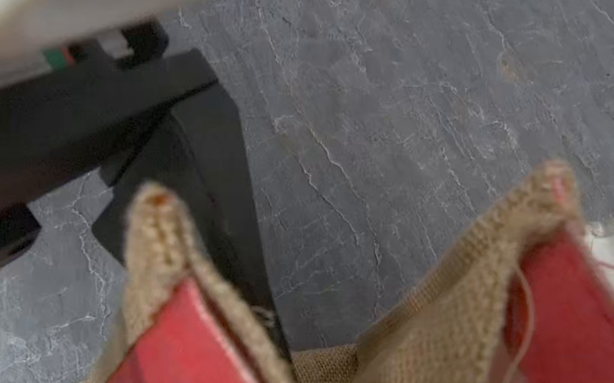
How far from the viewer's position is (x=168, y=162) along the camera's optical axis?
0.392ft

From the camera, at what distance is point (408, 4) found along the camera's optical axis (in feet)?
1.41

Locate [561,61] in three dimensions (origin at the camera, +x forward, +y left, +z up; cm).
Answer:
(45.2, -21.6, 10.1)

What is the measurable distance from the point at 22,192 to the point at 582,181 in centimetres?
41.0

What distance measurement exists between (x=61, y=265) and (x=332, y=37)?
0.789 feet

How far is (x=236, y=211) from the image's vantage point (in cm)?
11.7

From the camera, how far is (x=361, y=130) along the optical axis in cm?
37.4

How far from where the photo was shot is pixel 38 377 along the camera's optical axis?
0.27 meters

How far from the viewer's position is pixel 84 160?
0.361ft

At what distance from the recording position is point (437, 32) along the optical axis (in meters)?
0.43

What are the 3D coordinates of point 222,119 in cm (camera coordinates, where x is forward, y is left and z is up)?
(12.6, 2.0, 1.6)

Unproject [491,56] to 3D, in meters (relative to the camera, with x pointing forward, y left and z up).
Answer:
(0.434, -0.150, 0.101)

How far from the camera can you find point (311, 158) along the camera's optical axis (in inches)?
14.01

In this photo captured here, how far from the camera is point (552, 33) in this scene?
0.46 metres
